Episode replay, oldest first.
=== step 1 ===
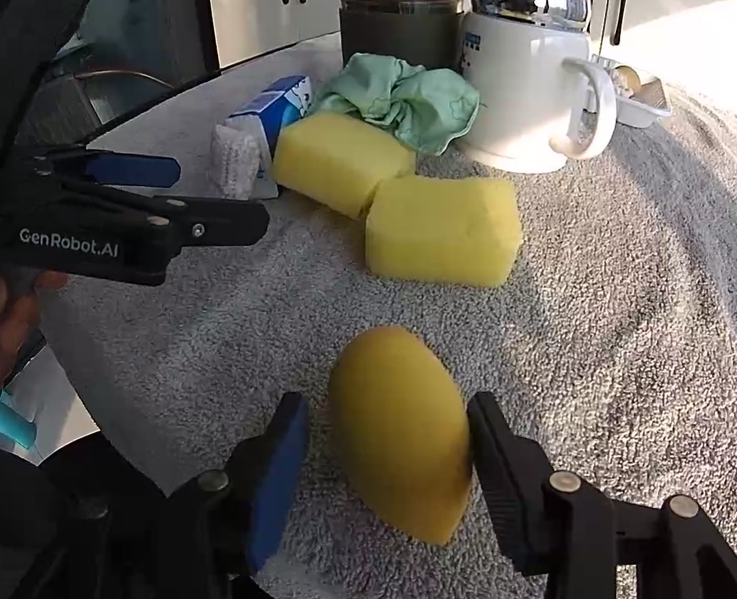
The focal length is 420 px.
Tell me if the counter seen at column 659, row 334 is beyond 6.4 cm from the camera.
Yes.
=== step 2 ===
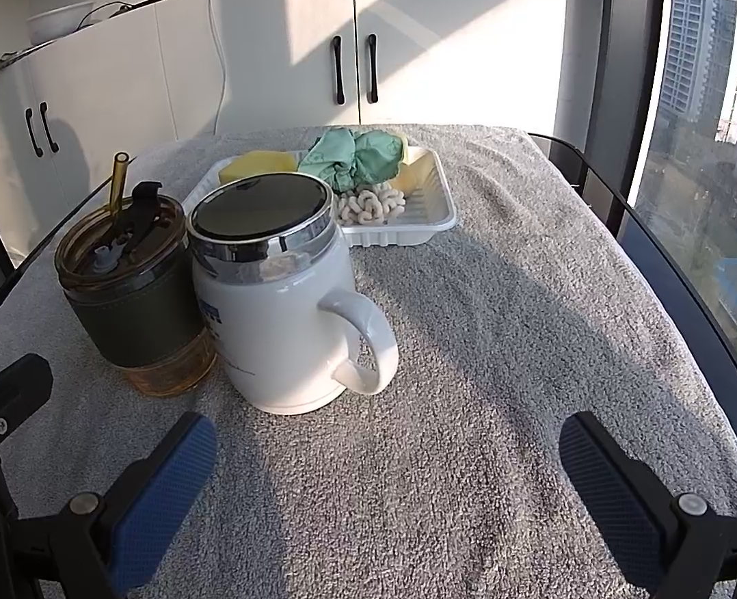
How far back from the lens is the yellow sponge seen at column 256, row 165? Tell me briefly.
41.3 cm.
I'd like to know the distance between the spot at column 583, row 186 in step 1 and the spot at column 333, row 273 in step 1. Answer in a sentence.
The distance is about 17.2 cm.
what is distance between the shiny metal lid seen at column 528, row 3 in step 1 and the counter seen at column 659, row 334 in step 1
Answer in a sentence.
I'd say 18.6 cm.
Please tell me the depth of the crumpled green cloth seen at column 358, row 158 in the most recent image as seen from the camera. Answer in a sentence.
I'd estimate 37.6 cm.
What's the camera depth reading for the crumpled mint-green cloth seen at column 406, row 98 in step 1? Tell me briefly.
Roughly 22.1 cm.
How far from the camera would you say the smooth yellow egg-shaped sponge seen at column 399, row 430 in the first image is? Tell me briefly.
Approximately 10.0 cm.
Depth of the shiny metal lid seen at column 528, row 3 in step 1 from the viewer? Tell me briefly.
Roughly 17.7 cm.
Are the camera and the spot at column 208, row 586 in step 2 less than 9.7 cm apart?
No.
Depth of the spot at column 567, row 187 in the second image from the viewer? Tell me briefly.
Approximately 46.9 cm.
